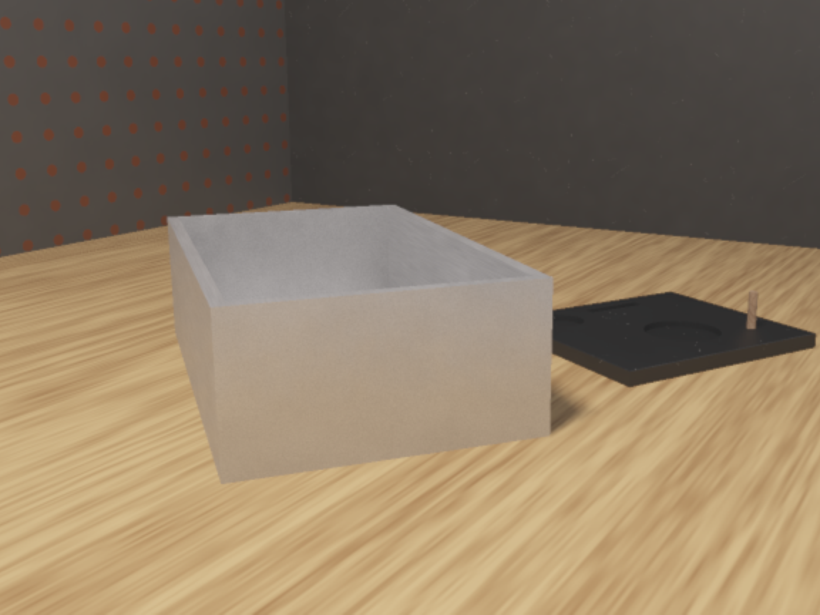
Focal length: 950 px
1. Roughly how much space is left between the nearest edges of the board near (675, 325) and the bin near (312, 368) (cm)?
about 5.4 cm
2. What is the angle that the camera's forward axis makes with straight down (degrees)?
about 76°
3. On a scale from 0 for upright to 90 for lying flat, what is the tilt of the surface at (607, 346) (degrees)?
about 90°
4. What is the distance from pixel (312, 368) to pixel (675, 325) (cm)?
about 32.6 cm
